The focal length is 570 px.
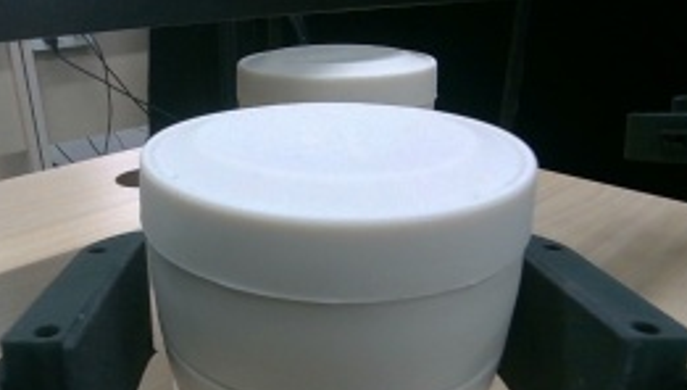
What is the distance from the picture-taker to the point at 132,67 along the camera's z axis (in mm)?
1584

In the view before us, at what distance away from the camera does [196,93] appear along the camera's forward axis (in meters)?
1.486

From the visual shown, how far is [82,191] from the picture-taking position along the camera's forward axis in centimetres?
35.4

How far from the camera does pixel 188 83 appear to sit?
1476 mm

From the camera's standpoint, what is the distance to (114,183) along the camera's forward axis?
36.9 centimetres

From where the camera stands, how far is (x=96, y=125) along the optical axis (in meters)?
1.539

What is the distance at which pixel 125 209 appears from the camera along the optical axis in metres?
0.326

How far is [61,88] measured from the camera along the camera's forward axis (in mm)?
1448
